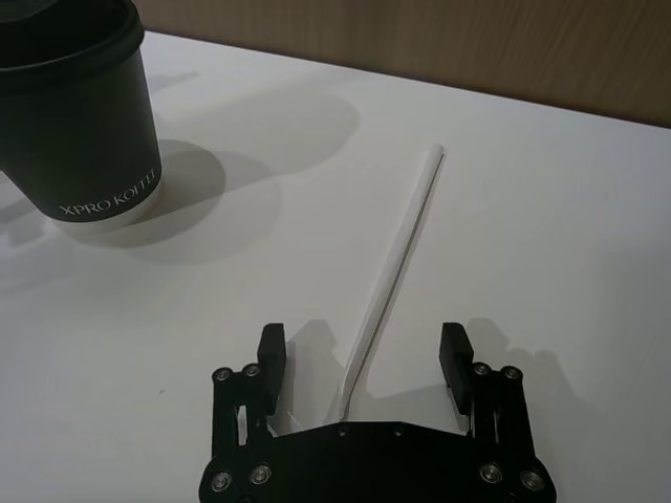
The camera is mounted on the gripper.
Tell me which of point (33, 108) and the straw at (393, 263) sits nearer to the lens. Answer in a sentence.

Point (33, 108) is closer.

From where this photo was taken, how far away is point (334, 246)? Tell me briefly.

Somewhere near 8.8 inches.

Okay, how far behind point (523, 172) does point (363, 44) sit? Answer in a sentence.

It's 2.5 inches farther away.

What's the z-distance of point (112, 415) from the camera? Answer in a sentence.

The camera is 6.4 inches from point (112, 415).

Find the distance between point (210, 33) and the camera. Answer in a sentence.

The depth is 14.5 inches.

What depth does the camera see point (295, 488) at? Tell me briefly.

Depth: 3.9 inches.

